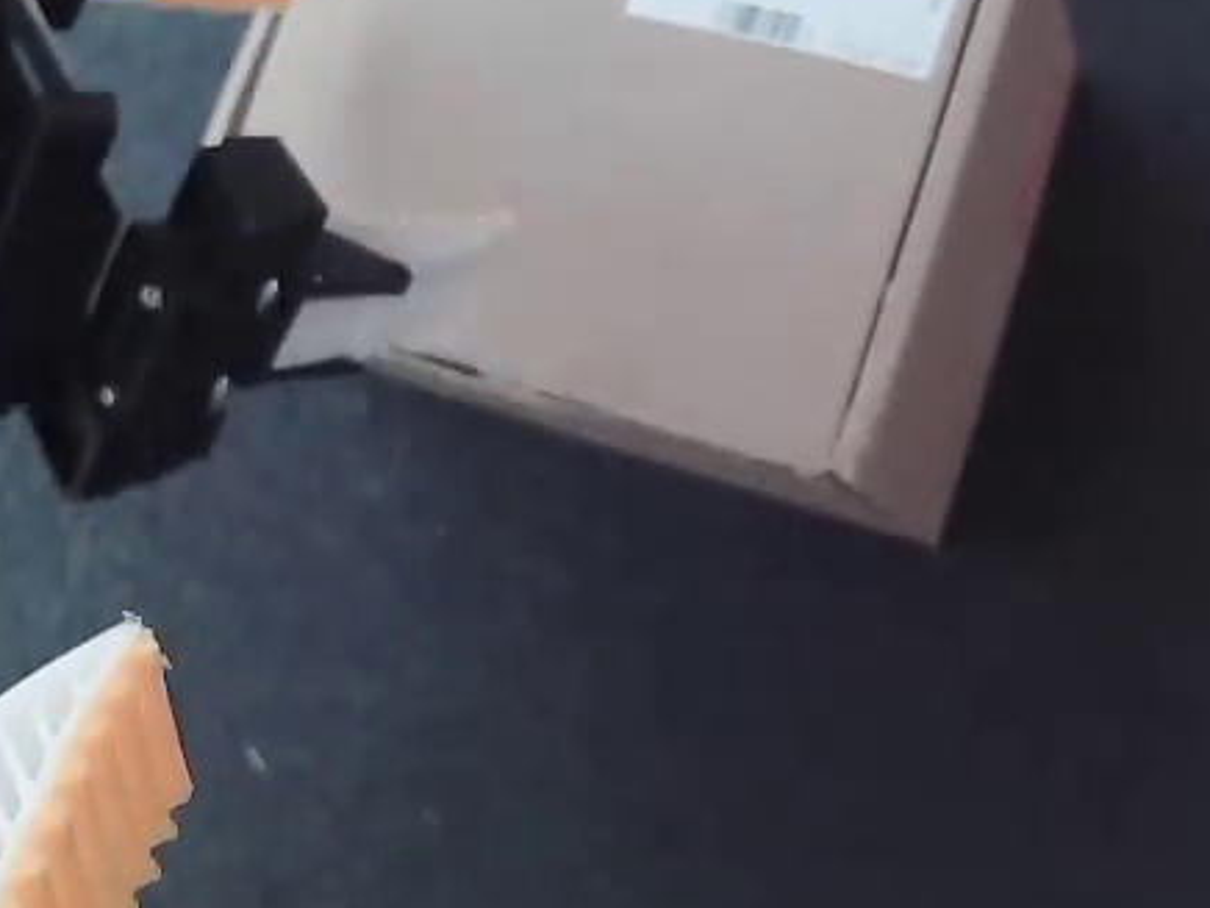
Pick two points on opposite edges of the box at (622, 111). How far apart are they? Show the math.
Physical size ≈ 18.1 cm
Opposite edges: (287, 12), (1027, 231)
Apparent size = √((1027 − 287)² + (231 − 12)²) = 772 px
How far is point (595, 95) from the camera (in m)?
0.306
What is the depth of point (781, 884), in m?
0.352
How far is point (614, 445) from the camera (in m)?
0.380
